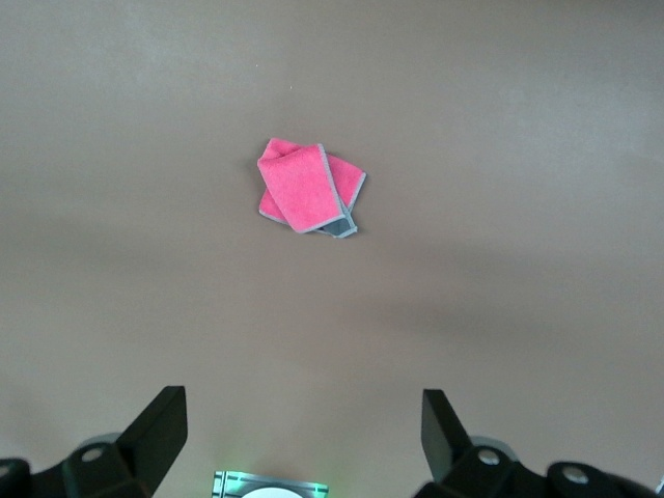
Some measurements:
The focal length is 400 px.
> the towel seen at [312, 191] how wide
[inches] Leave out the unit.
4.7
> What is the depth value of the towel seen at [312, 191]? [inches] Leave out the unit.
20.1
